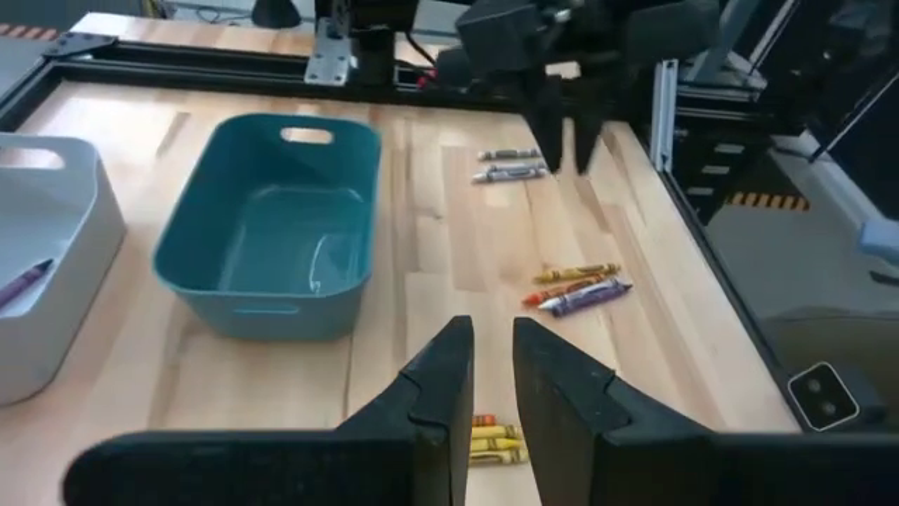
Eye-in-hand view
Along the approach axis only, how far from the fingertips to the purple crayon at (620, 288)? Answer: 301 mm
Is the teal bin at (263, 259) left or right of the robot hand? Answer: Left
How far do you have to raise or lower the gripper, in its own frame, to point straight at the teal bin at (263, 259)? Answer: Down by 83 mm
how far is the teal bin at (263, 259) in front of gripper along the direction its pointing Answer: 278 mm
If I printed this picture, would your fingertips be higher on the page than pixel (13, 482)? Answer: Yes
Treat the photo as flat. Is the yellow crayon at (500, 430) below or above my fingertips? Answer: Below
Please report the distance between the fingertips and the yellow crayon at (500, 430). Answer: 243 mm
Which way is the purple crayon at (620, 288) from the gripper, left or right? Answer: Right
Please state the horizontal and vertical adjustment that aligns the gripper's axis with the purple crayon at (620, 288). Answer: Right by 148 mm, down by 121 mm
